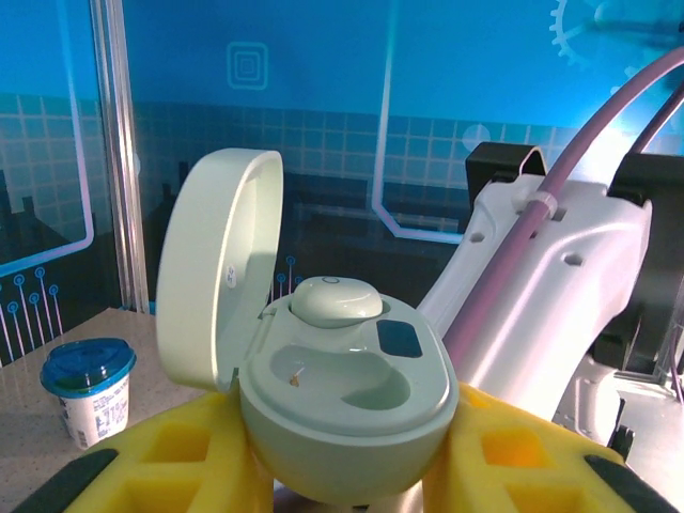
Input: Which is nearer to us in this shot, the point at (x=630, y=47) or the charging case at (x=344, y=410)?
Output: the charging case at (x=344, y=410)
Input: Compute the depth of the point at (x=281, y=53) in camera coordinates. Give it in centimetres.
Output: approx. 69.6 centimetres
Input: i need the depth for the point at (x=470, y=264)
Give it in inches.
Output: approx. 6.1 inches
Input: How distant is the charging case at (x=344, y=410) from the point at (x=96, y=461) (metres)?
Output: approx. 0.036 metres
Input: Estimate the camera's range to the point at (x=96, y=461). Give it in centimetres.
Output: approx. 5.9 centimetres
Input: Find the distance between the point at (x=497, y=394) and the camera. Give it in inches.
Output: approx. 4.7 inches
